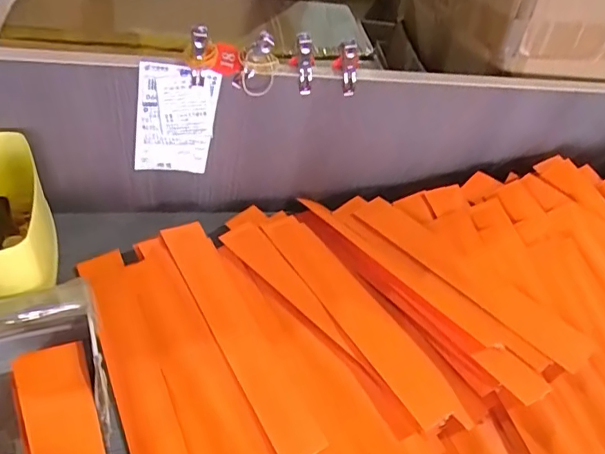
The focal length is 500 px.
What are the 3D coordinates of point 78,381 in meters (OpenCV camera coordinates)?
(-0.184, 0.128, 0.411)

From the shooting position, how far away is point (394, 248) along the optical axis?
1.873 ft

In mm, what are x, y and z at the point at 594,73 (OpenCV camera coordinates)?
(345, -181, 590)

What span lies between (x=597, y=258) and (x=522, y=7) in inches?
10.96

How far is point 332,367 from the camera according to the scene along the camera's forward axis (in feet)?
1.55

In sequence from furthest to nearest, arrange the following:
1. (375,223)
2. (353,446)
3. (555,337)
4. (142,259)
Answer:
(375,223)
(142,259)
(555,337)
(353,446)

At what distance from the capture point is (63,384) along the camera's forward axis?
1.336ft

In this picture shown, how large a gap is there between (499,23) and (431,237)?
25.3cm

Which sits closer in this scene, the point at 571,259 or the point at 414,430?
the point at 414,430

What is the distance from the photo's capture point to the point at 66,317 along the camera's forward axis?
17.55 inches

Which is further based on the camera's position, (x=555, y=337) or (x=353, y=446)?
(x=555, y=337)

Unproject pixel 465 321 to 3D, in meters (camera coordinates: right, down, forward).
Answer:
(0.162, 0.094, 0.497)

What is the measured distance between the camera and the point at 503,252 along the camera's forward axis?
0.55 meters

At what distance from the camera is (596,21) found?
0.55 meters

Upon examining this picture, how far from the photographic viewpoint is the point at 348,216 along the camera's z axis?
1.978 ft

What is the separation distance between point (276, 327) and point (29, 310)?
8.68 inches

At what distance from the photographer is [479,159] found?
0.63m

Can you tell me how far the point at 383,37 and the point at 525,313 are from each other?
1.891 ft

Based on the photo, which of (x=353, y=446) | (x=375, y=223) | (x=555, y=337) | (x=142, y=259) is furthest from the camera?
(x=375, y=223)

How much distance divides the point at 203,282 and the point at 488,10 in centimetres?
44.4

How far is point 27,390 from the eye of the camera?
15.81 inches

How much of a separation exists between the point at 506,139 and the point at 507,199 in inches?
3.07

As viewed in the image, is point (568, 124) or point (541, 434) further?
point (568, 124)
